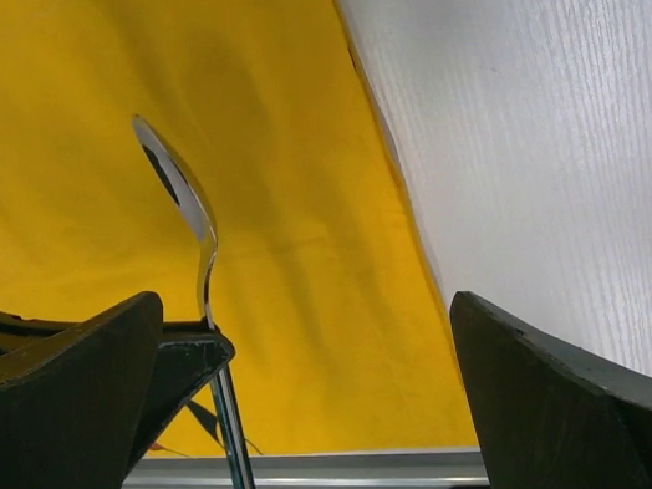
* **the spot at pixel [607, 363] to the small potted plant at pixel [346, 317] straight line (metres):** Small potted plant not visible
